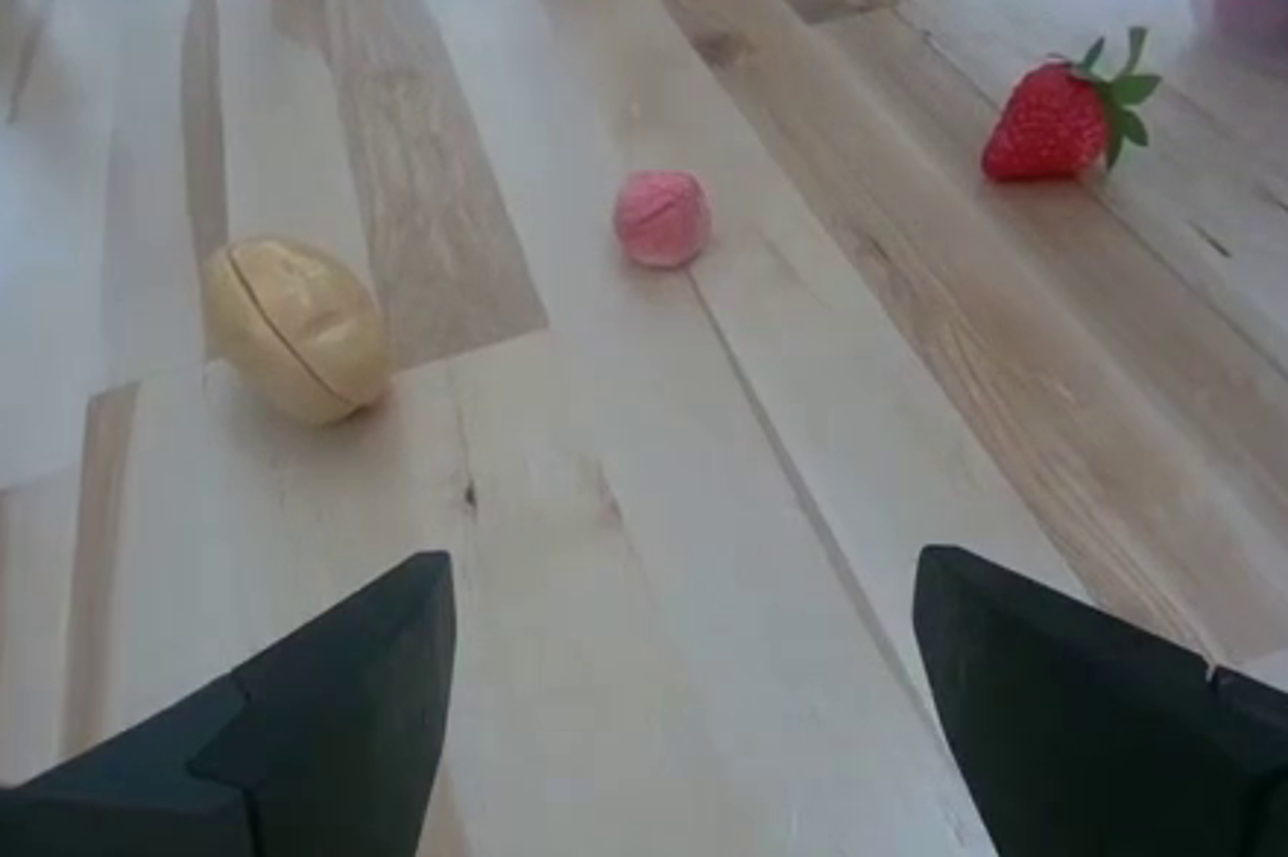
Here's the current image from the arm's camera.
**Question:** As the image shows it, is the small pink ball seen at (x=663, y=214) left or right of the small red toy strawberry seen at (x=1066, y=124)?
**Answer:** Left.

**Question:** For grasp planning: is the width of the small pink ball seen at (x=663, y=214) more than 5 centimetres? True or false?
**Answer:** False.

